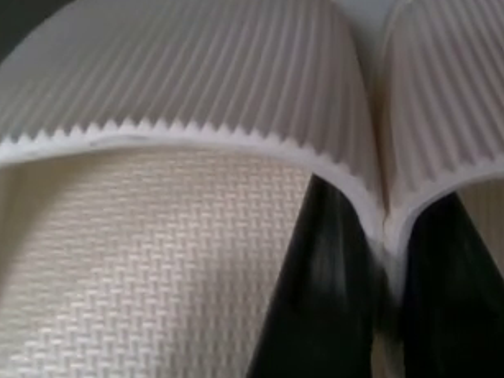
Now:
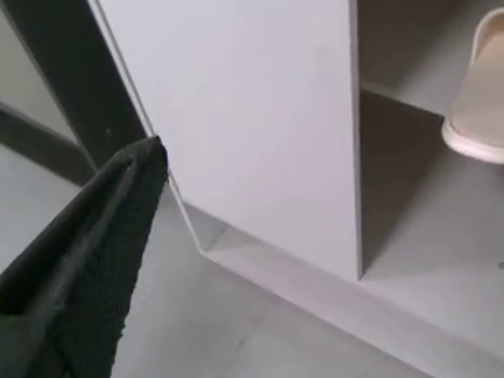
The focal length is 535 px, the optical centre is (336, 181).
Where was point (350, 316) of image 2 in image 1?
out of view
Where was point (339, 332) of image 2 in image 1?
out of view
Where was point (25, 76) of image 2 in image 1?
out of view
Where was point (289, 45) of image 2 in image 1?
out of view
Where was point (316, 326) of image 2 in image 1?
out of view
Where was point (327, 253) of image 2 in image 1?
out of view
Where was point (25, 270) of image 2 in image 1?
on the gripper
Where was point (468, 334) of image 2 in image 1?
out of view
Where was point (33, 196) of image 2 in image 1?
out of view
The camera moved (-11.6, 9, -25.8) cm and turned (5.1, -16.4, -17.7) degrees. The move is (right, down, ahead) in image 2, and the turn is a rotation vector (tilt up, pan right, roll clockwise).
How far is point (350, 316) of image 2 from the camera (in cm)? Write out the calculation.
Same point in image 1: out of view, so can't triangulate
Depth by eye ≈ 75.2 cm
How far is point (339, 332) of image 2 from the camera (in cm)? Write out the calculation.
Same point in image 1: out of view, so can't triangulate
Depth by eye ≈ 77.1 cm
